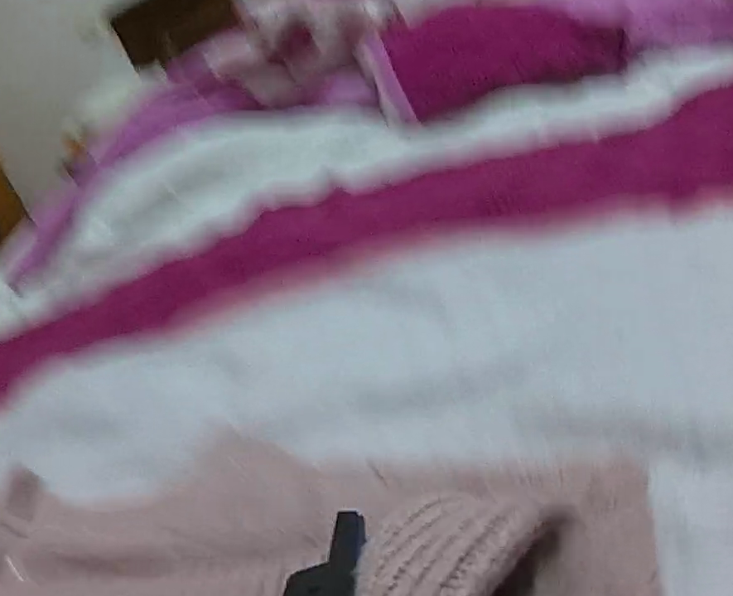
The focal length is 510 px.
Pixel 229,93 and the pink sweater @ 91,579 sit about 56.0 cm from each other.
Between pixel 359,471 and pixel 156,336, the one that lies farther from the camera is pixel 156,336.
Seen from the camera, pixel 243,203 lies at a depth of 46.3 cm.
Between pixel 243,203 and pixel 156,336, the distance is 20.0 cm.
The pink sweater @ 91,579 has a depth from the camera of 16.2 cm.
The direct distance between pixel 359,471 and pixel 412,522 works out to 7.2 cm.
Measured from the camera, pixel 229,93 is 58.1 cm away.
